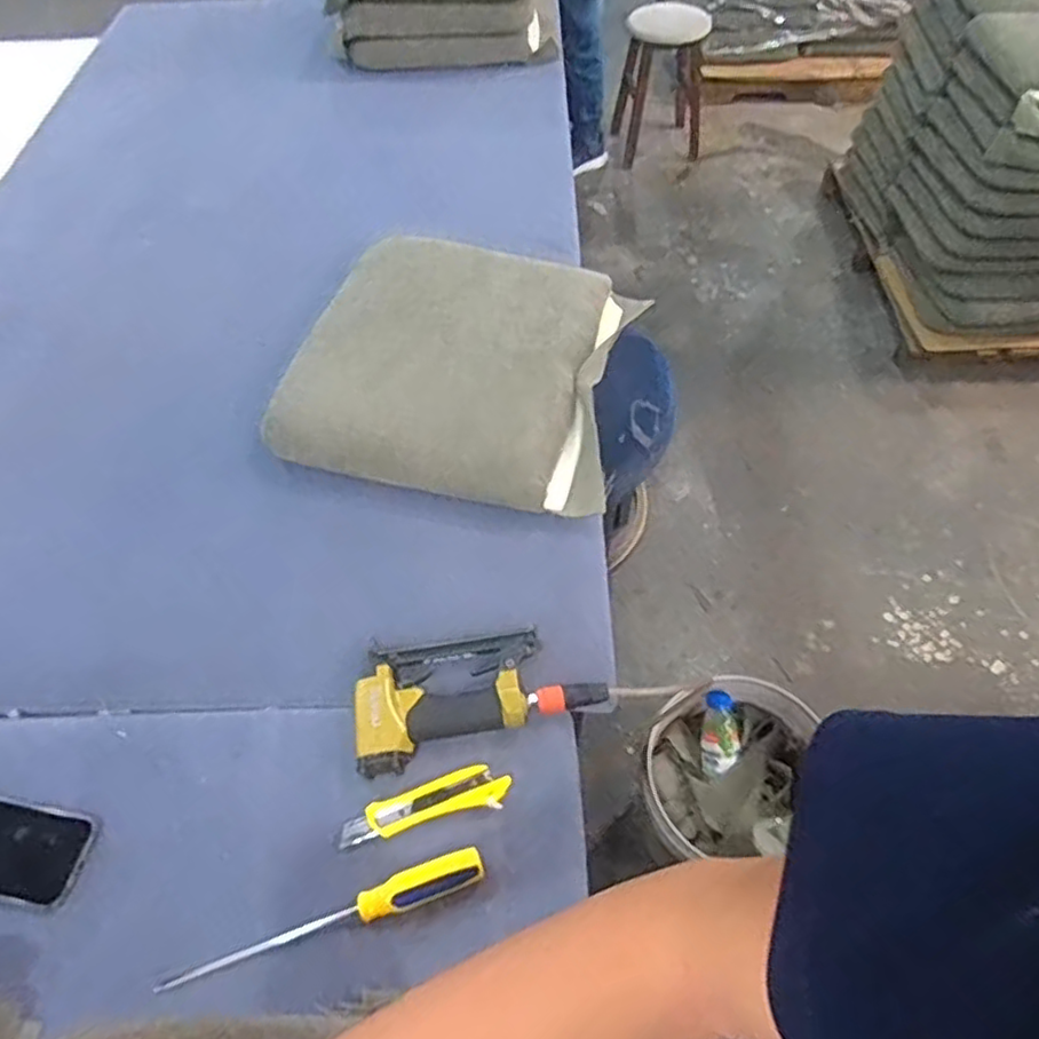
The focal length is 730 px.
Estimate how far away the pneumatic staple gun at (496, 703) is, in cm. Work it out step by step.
Edges: (358, 769), (608, 686)
Actual span across the line of sight: about 27.0 cm
Span in pixels = sqrt((608 - 358)^2 + (769 - 686)^2) = 263 px
Distance = focal length * actual span / span in pixels = 730 * 27.0 / 263 = 74.9 cm
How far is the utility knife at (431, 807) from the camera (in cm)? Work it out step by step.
Edges: (342, 826), (512, 780)
Actual span across the line of sight: about 17.2 cm
Span in pixels = sqrt((512 - 342)^2 + (826 - 780)^2) = 176 px
Distance = focal length * actual span / span in pixels = 730 * 17.2 / 176 = 71.3 cm
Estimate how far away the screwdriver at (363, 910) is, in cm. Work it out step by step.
Edges: (157, 993), (481, 861)
Actual span across the line of sight: about 30.8 cm
Span in pixels = sqrt((481 - 157)^2 + (993 - 861)^2) = 350 px
Distance = focal length * actual span / span in pixels = 730 * 30.8 / 350 = 64.2 cm
